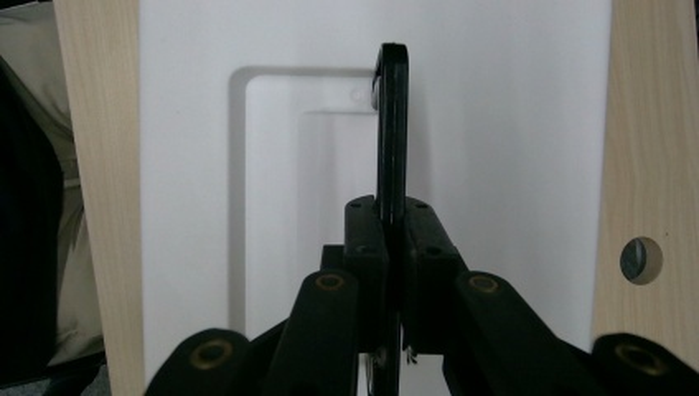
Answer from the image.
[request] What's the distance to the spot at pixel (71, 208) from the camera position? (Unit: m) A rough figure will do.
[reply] 0.38 meters.
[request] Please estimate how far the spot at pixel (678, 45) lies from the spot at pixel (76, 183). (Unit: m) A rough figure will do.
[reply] 0.65 meters.
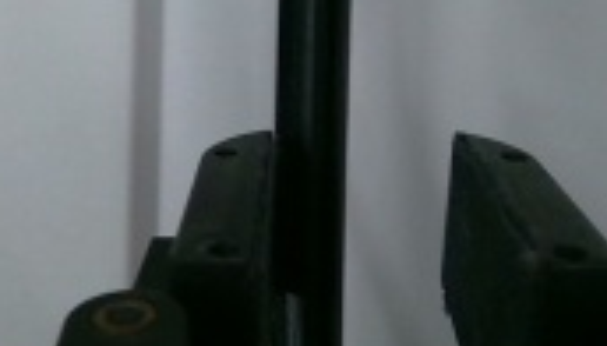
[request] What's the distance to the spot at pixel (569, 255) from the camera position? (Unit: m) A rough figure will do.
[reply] 0.08 meters.
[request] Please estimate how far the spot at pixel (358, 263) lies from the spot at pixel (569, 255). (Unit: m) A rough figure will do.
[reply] 0.10 meters.
